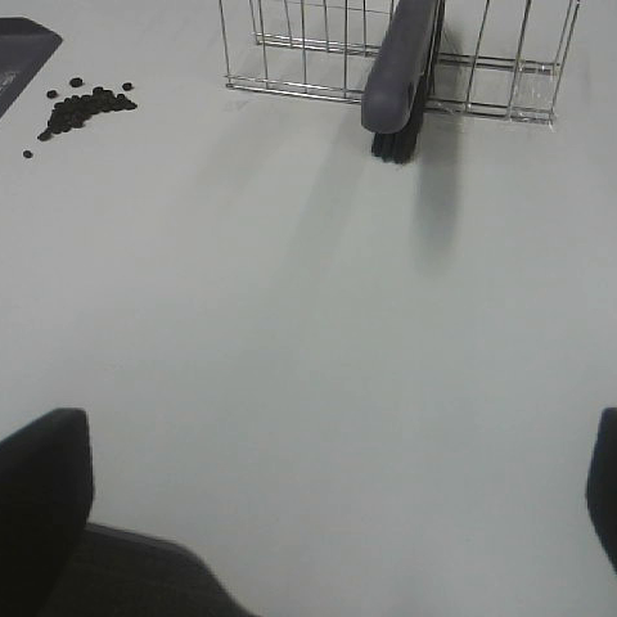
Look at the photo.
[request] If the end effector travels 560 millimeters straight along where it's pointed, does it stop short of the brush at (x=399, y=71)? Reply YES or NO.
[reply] NO.
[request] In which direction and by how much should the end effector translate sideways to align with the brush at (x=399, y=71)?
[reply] Right: 1.6 inches.
